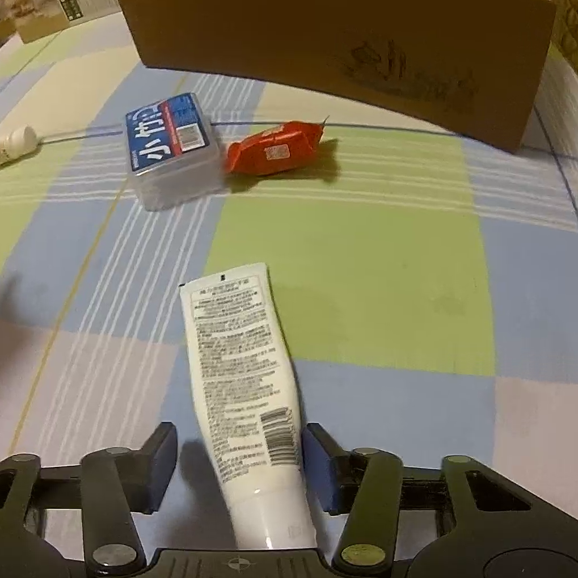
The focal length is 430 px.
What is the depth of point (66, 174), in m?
0.294
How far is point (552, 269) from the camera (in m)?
0.183
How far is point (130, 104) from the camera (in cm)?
32.3
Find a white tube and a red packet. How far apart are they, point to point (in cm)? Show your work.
White tube: at (244, 385), depth: about 15.4 cm
Red packet: at (285, 147), depth: about 22.4 cm
Gap in the image plane: about 12.7 cm
Depth gap = 22.4 - 15.4 = 7.0 cm
Straight-line distance = sqrt(gap in the image plane^2 + depth gap^2) = sqrt(12.7^2 + 7.0^2) = 14.5 cm
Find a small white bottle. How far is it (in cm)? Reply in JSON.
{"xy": [1, 150], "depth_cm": 31.0}
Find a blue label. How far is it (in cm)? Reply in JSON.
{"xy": [165, 129], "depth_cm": 24.2}
